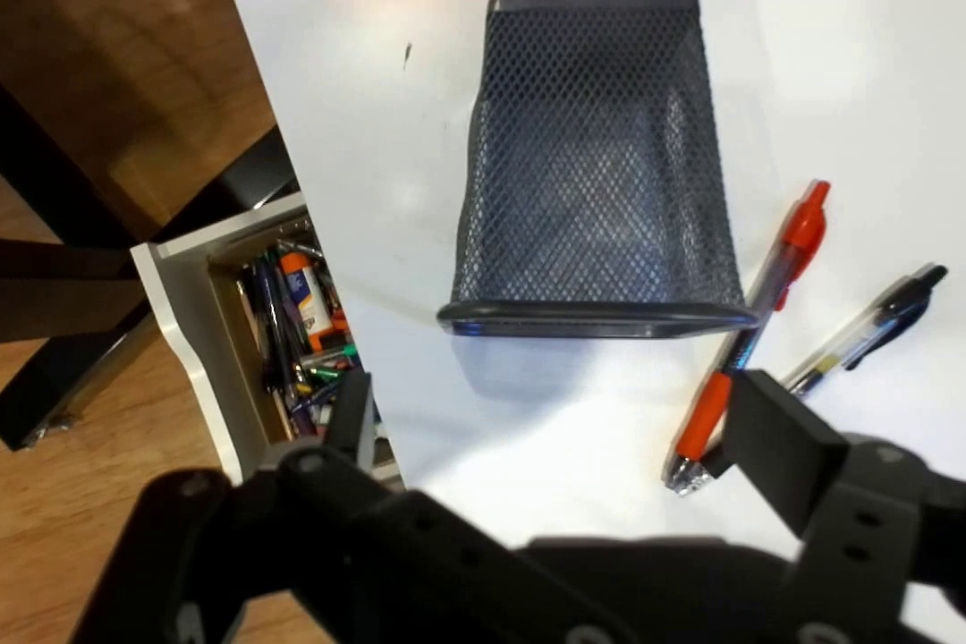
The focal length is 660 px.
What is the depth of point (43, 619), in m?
1.135
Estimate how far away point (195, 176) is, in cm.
107.0
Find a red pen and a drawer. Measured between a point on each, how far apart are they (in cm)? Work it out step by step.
Red pen: pixel (686, 475), depth ≈ 29.1 cm
Drawer: pixel (190, 266), depth ≈ 61.3 cm
Difference in the image plane ≈ 35.8 cm
Depth difference = 61.3 - 29.1 = 32.2 cm
Total distance = √(difference in the image plane² + depth difference²) = √(35.8² + 32.2²) = 48.2 cm
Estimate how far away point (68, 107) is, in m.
1.052
